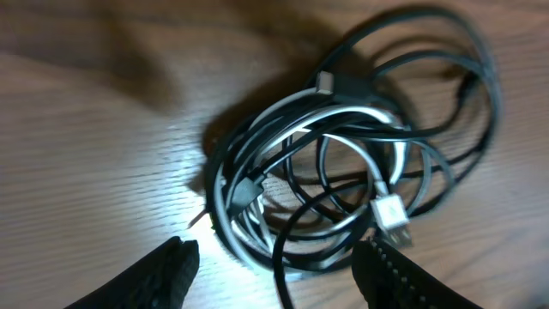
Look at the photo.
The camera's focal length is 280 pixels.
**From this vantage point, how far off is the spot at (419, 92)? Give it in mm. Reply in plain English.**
The depth of the spot at (419, 92) is 167 mm.

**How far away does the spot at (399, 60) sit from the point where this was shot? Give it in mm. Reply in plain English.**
The spot at (399, 60) sits 149 mm from the camera.

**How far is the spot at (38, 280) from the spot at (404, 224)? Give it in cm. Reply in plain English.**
The distance of the spot at (38, 280) from the spot at (404, 224) is about 19.1 cm.

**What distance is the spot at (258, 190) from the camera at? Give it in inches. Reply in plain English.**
Along the camera's viewing axis, the spot at (258, 190) is 5.2 in out.

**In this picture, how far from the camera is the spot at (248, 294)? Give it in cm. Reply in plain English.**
The camera is separated from the spot at (248, 294) by 19.7 cm.

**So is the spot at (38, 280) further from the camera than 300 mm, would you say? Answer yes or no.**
no

